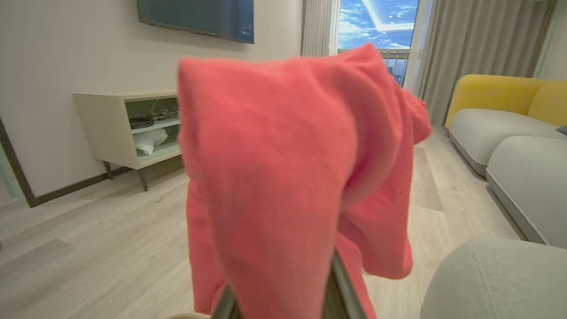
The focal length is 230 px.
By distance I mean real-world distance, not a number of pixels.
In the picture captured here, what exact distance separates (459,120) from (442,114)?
4.255 feet

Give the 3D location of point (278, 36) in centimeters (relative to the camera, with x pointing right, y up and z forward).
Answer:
(-6.9, 160.4, 303.4)

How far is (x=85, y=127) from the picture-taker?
1.259 metres

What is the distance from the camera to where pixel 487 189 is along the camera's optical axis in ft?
4.520

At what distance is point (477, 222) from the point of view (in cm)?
105.9

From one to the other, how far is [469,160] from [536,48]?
2.363m

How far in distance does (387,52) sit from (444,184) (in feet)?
9.138

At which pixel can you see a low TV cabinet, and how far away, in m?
(126, 128), 1.118 m

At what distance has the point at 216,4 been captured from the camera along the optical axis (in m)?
1.861

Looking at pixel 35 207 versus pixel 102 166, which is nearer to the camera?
pixel 35 207

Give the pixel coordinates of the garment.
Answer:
(288, 169)

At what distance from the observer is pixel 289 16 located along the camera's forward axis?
10.694 feet

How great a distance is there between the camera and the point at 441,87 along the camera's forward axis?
3.185 m

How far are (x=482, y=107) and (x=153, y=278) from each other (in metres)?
3.046

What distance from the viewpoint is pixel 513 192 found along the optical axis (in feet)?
3.451

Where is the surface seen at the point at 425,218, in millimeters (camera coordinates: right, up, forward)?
(681, -284, 1094)

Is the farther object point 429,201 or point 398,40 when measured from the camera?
point 398,40

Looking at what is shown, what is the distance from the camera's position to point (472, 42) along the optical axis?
114.69 inches

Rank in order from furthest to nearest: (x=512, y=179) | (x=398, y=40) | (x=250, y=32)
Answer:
(x=398, y=40) > (x=250, y=32) > (x=512, y=179)
